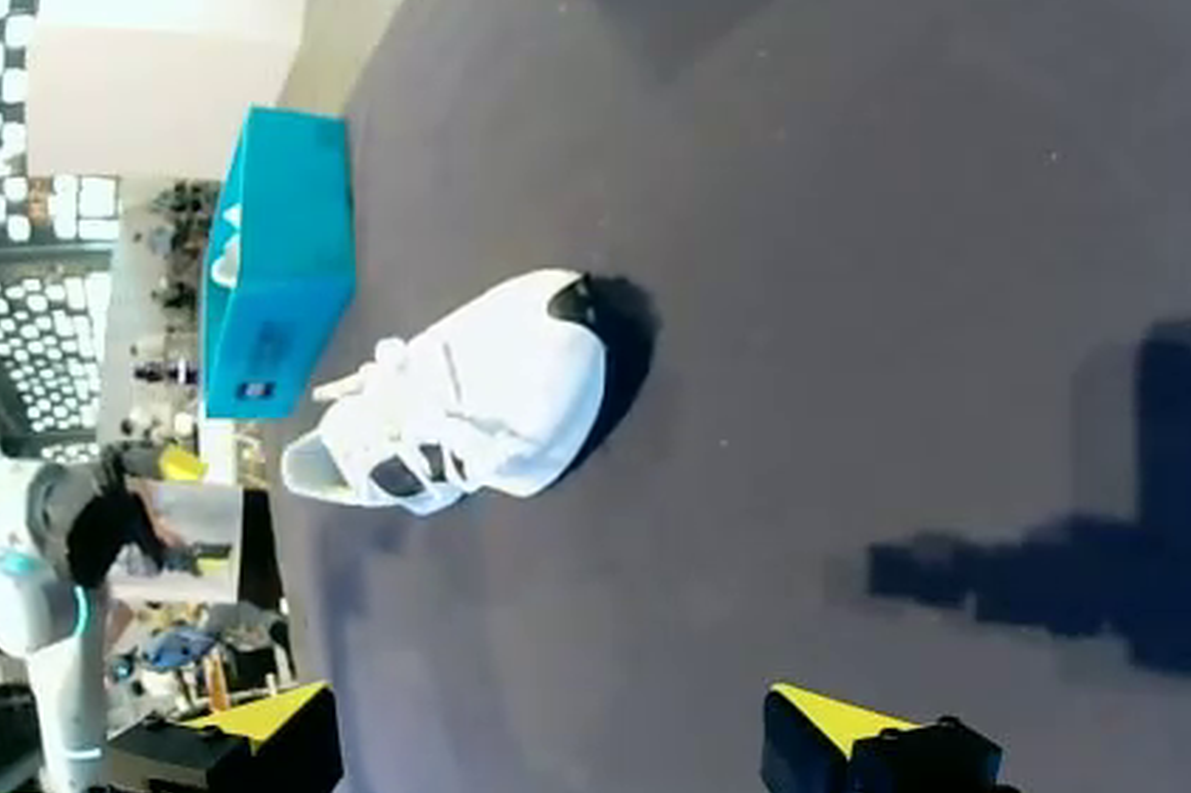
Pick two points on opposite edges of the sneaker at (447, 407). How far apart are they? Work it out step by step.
True span: about 9.8 cm
Endpoints: (414, 337), (487, 490)
Span in pixels = sqrt((487 - 414)^2 + (490 - 337)^2) = 170 px
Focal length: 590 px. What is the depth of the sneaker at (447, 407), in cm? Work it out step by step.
Depth = focal length * true span / span in pixels = 590 * 9.8 / 170 = 34.0 cm
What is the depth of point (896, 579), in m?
0.201
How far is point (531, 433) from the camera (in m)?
0.301
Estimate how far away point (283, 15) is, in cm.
389.3
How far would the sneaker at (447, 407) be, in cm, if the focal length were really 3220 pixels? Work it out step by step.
Depth = focal length * true span / span in pixels = 3220 * 9.8 / 170 = 185.6 cm
